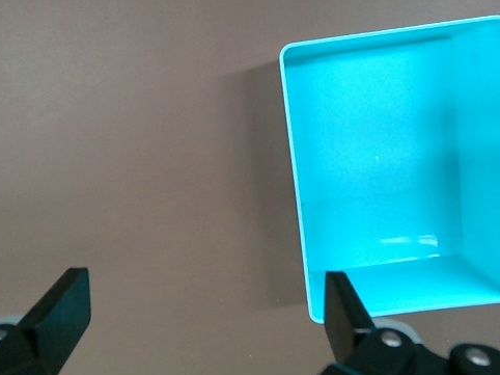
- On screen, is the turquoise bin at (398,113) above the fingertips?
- Yes.
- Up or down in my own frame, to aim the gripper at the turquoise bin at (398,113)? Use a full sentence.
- In the end effector's frame, the vertical direction toward the turquoise bin at (398,113) is up.
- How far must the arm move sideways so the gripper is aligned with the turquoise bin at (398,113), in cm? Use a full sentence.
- Relative to the jaws, the side-to-side position of the turquoise bin at (398,113) is 22.9 centimeters to the right.
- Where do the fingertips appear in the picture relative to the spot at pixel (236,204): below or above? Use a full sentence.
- In the picture, the fingertips are below the spot at pixel (236,204).
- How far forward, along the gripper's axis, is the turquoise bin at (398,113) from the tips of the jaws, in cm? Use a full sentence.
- The remaining forward travel before the fingers are even with the turquoise bin at (398,113) is 37.2 centimeters.
